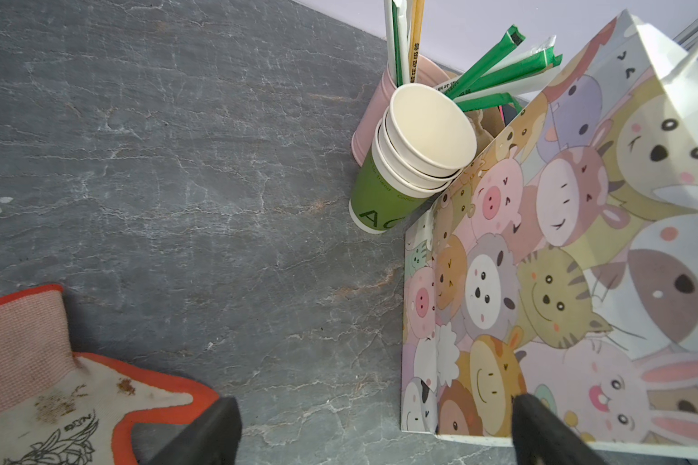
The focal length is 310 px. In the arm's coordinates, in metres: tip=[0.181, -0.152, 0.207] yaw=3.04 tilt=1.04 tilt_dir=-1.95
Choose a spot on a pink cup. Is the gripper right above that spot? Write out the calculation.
Pink cup: at (431, 75)
Going straight down, the gripper lands at: (265, 420)
Error right in the image ≈ 0.124 m
Error up in the image ≈ 0.347 m
Image right, in the arm's axes = (cos(yaw), sin(yaw)) = (cos(3.04), sin(3.04)) = (-0.995, 0.101)
Image up, in the arm's axes = (-sin(yaw), cos(yaw)) = (-0.101, -0.995)
Move = error right × image right + error up × image up = 0.124 × (-0.995, 0.101) + 0.347 × (-0.101, -0.995) = (-0.158, -0.333) m
New position = tip + move = (0.181, -0.152) + (-0.158, -0.333) = (0.023, -0.485) m
Distance to move = √((-0.158)² + (-0.333)²) = 0.369 m
Lined up (within 0.02 m)? 0.369 ≥ 0.02, so no
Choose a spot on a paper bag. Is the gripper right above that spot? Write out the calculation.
Paper bag: at (604, 277)
Going straight down, the gripper lands at: (265, 420)
Error right in the image ≈ 0.115 m
Error up in the image ≈ 0.056 m
Image right, in the arm's axes = (cos(yaw), sin(yaw)) = (cos(3.04), sin(3.04)) = (-0.995, 0.101)
Image up, in the arm's axes = (-sin(yaw), cos(yaw)) = (-0.101, -0.995)
Move = error right × image right + error up × image up = 0.115 × (-0.995, 0.101) + 0.056 × (-0.101, -0.995) = (-0.120, -0.044) m
New position = tip + move = (0.181, -0.152) + (-0.120, -0.044) = (0.061, -0.196) m
Distance to move = √((-0.120)² + (-0.044)²) = 0.128 m
Lined up (within 0.02 m)? 0.128 ≥ 0.02, so no
